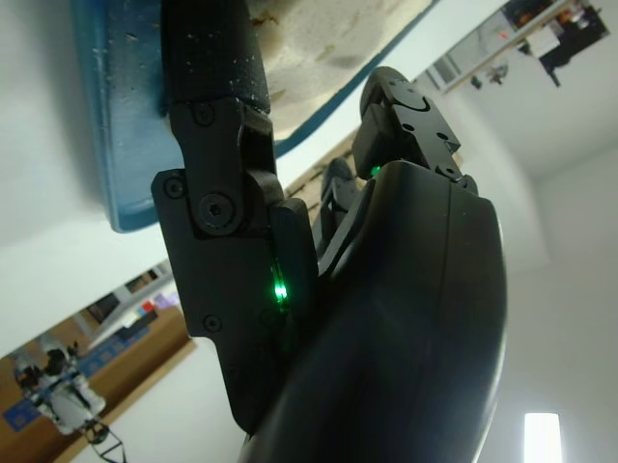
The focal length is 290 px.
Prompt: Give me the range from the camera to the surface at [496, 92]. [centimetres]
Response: 319.7 centimetres from the camera.

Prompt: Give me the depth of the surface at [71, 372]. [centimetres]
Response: Roughly 203.5 centimetres from the viewpoint.

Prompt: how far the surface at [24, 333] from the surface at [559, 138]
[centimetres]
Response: Estimated: 460.0 centimetres.

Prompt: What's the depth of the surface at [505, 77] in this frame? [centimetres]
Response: 310.2 centimetres, roughly.

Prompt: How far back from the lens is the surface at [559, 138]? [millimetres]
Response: The depth is 3289 millimetres.

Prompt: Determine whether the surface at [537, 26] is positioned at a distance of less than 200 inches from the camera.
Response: Yes

